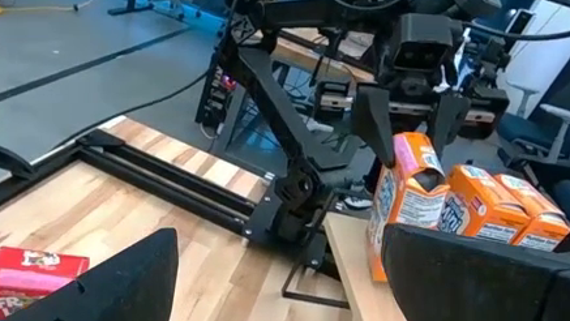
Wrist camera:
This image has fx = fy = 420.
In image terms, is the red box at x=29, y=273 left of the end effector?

yes

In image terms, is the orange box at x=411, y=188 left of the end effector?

no

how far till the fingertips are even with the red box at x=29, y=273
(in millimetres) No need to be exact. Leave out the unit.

189

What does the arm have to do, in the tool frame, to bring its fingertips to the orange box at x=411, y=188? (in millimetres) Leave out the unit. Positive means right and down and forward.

(139, 84, 246)

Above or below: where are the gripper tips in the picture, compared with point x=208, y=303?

above

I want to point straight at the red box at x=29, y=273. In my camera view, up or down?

down

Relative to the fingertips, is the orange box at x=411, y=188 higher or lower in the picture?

higher

